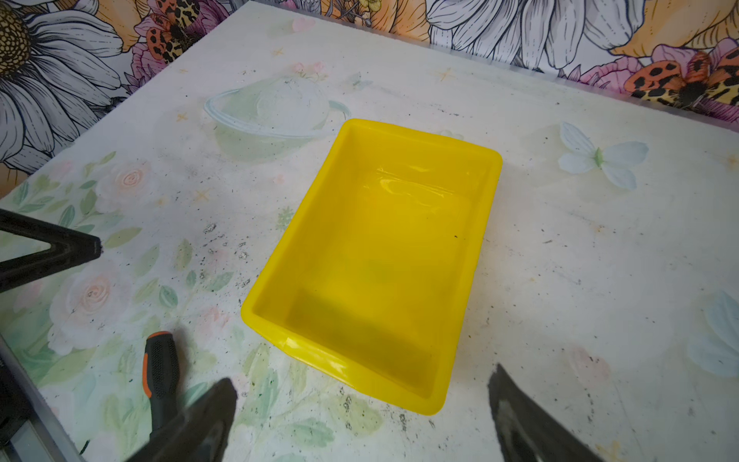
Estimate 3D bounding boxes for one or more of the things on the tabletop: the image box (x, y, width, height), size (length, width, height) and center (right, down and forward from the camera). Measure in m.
- yellow plastic tray: [242, 119, 260, 296]; [0.241, 0.175, 0.077]; [0.014, 0.019, 0.276] m

